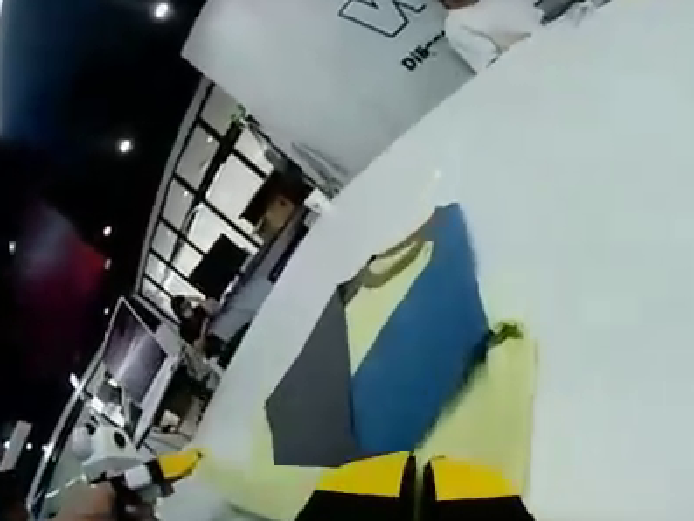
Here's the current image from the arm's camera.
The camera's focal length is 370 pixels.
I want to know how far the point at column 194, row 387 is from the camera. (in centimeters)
109.4
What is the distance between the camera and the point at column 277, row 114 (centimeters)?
296.3
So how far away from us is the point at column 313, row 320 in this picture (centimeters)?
55.3
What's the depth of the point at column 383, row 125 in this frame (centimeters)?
286.7
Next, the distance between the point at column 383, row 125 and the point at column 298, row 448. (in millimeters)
2875
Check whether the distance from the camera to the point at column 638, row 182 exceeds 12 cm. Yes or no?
yes
